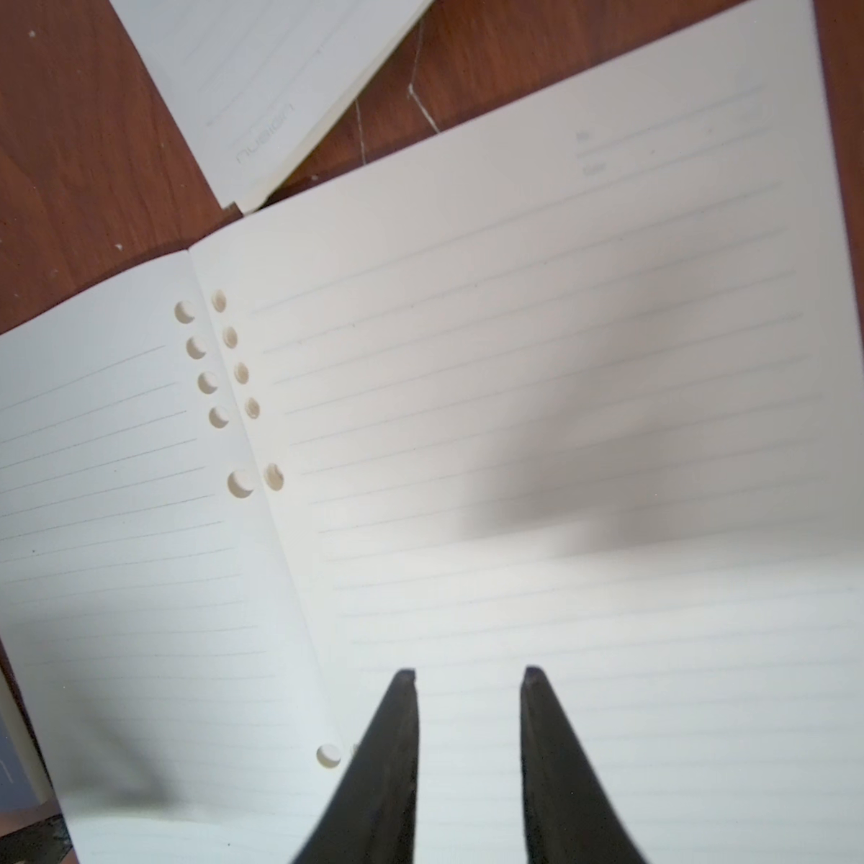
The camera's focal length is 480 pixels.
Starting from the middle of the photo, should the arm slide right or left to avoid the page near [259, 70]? right
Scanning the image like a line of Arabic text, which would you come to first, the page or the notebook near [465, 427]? the notebook
